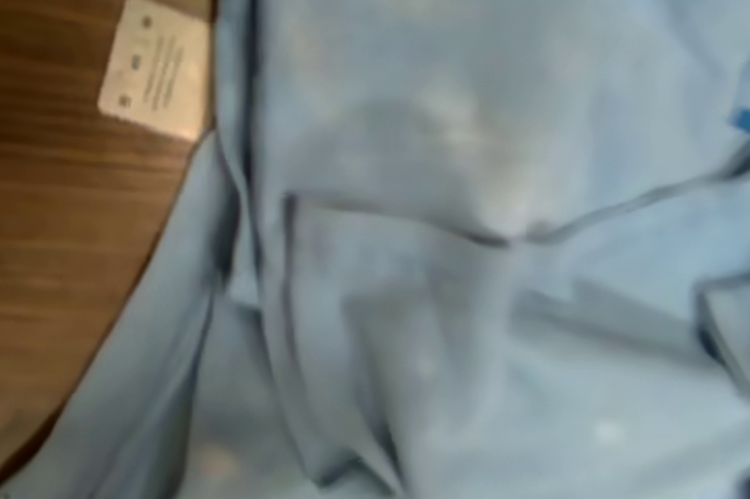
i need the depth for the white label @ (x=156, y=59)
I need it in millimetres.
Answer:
The white label @ (x=156, y=59) sits 150 millimetres from the camera.
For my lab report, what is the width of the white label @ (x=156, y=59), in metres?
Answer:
The white label @ (x=156, y=59) has a width of 0.02 metres.
